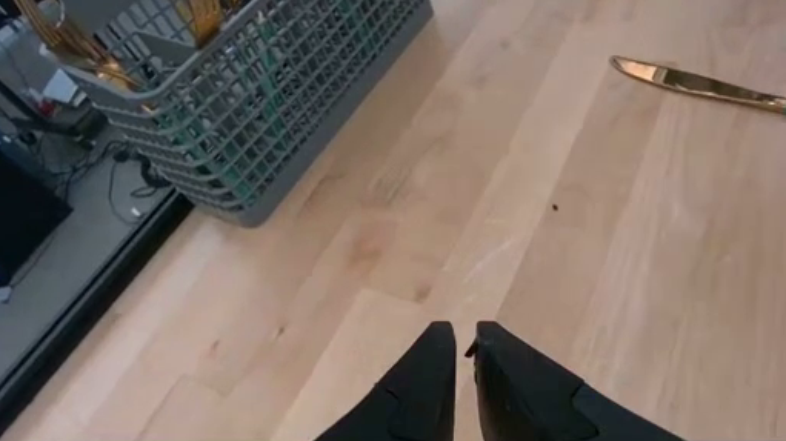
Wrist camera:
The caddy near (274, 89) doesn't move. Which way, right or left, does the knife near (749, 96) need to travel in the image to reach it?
left
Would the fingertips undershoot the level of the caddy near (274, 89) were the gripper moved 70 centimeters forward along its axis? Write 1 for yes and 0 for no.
0
